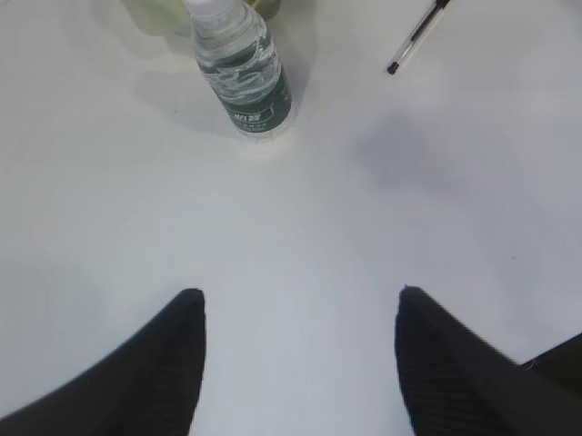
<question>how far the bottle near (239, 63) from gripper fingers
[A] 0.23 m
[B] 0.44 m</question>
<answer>A</answer>
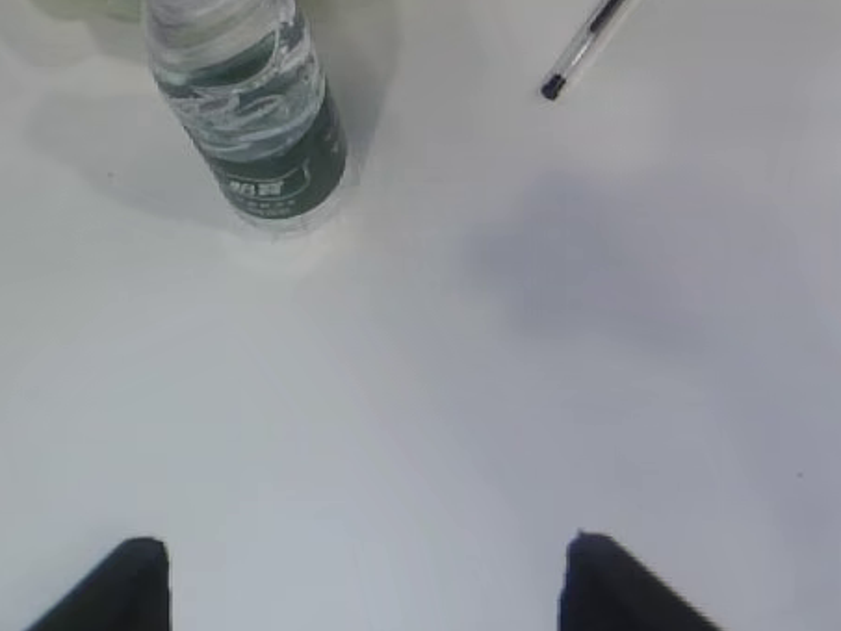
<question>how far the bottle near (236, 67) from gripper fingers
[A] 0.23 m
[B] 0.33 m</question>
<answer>A</answer>
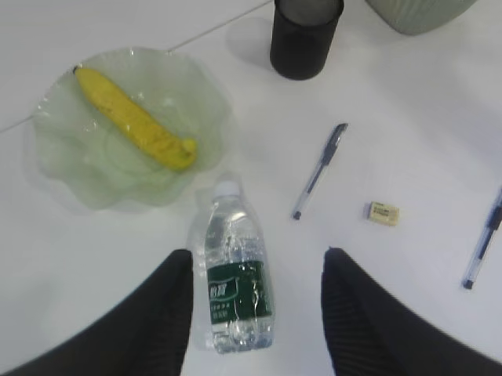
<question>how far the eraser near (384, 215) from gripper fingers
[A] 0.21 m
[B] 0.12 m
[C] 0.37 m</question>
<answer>C</answer>
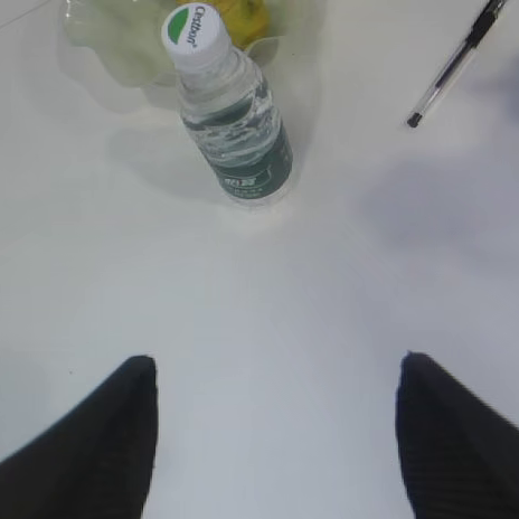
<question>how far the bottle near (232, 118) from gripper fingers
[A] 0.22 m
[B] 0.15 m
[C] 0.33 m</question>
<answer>A</answer>
